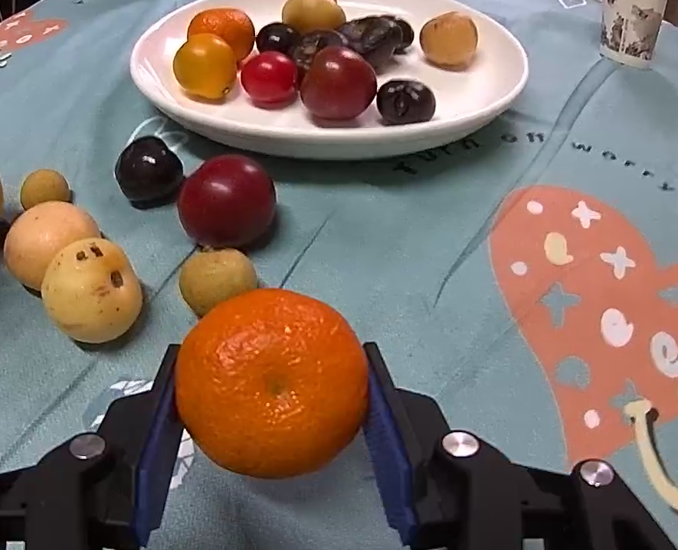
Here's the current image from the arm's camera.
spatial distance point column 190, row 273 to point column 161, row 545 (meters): 0.096
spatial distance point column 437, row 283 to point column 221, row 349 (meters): 0.110
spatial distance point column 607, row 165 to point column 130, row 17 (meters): 0.426
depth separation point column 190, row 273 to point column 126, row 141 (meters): 0.082
